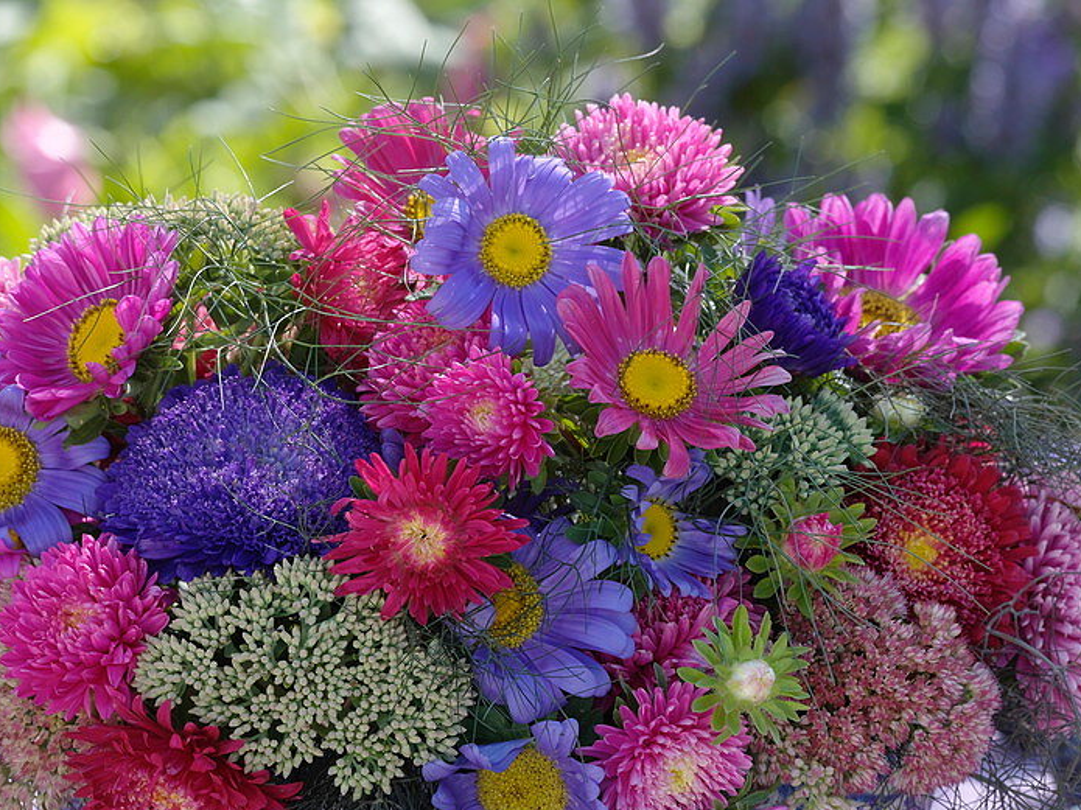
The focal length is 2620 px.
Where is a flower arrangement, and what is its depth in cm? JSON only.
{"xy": [458, 527], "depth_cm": 66.2}
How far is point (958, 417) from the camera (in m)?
0.756
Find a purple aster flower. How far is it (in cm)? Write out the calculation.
Pixel: (235, 474)
Edge pixels: (104, 526), (364, 423)
Size in the image = sqrt((364 - 104)^2 + (526 - 423)^2) = 280 px
Real size ≈ 7.4 cm
Depth = focal length * real size / size in the image = 2620 * 7.4 / 280 = 69.2 cm
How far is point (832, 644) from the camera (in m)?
0.705
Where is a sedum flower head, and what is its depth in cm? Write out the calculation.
Pixel: (308, 673)
Edge pixels: (157, 636), (462, 725)
Size in the image = sqrt((462 - 157)^2 + (725 - 636)^2) = 318 px
Real size ≈ 8.2 cm
Depth = focal length * real size / size in the image = 2620 * 8.2 / 318 = 67.6 cm
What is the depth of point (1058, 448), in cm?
76.2
